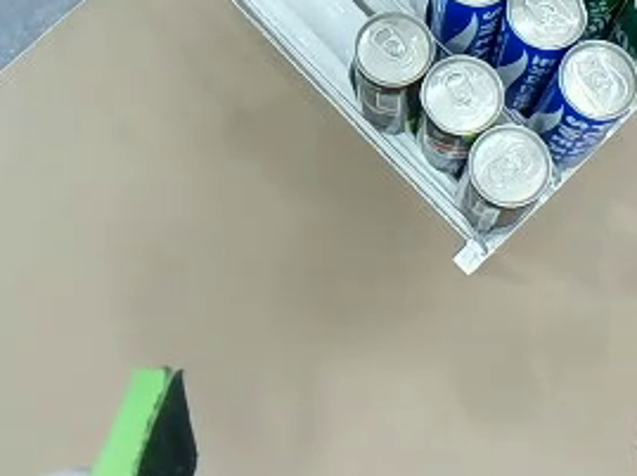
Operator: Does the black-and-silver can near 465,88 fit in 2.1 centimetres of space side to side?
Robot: No.
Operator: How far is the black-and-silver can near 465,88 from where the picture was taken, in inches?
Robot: 20.8
